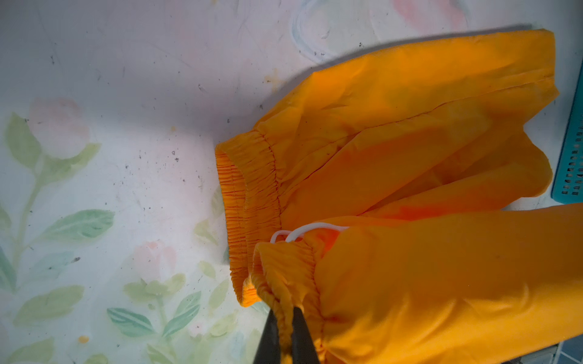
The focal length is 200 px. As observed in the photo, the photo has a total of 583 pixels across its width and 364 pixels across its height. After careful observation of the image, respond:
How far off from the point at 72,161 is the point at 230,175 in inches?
5.16

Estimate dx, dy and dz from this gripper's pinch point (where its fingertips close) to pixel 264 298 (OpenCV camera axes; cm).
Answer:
(-0.9, -0.6, 0.2)

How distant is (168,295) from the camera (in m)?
0.218

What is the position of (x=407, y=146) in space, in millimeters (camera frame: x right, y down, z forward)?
(160, -62, 264)

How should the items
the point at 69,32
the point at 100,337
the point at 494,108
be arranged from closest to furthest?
the point at 69,32 < the point at 100,337 < the point at 494,108

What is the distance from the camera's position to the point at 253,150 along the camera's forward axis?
20.0 cm

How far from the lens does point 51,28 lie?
0.160 m

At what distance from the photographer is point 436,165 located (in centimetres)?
27.5

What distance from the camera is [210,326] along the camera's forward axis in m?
0.238

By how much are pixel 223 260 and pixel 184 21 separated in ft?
0.727

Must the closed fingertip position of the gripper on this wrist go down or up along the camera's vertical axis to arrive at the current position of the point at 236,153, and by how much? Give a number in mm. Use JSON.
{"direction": "up", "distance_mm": 90}

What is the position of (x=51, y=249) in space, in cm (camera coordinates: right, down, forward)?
(-20.5, 4.2, 17.9)

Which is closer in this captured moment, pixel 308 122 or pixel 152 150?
pixel 152 150

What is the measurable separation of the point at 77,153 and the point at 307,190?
8.30 inches

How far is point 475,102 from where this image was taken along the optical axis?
0.292 meters

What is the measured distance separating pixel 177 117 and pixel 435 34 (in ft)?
1.158

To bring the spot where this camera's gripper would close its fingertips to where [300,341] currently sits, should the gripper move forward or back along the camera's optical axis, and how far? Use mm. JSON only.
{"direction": "back", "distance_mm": 23}

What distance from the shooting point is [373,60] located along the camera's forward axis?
0.817 ft

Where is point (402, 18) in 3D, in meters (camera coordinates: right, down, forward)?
(0.152, -0.214, 0.262)

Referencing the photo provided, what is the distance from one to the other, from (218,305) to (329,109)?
0.248m

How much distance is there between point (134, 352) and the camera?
215 mm

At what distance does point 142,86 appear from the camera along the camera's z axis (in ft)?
0.602

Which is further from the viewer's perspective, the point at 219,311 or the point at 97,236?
the point at 219,311

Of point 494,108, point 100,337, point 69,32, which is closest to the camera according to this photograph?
point 69,32

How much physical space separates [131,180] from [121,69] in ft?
0.292

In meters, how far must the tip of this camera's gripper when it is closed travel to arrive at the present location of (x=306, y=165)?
0.160
